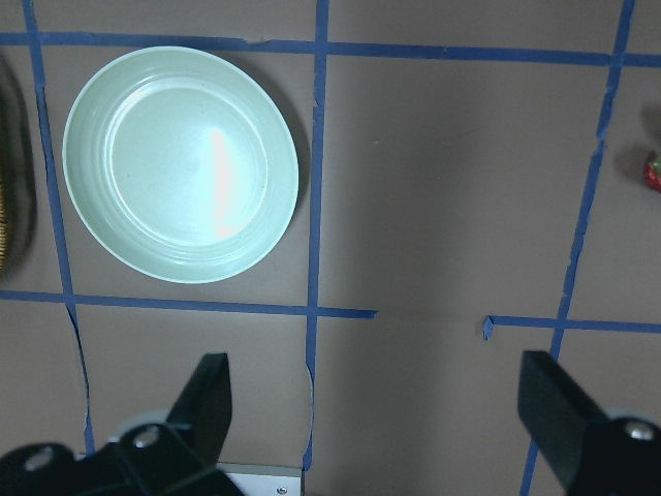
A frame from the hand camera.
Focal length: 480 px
Q1. left or right of the gripper, the plate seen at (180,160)? Reply in plain English.
A1. Confirmed: left.

Q2. Compute the up-down displacement of the plate from the gripper's pointing axis in the gripper frame. (Unit: cm) Reply in plain English.
A2. 5.8 cm up in the tool frame.

Q3. Along the approach vector, what's the offset from the TCP to the plate, in cm? Reply in plain English.
A3. Around 26.9 cm to go.

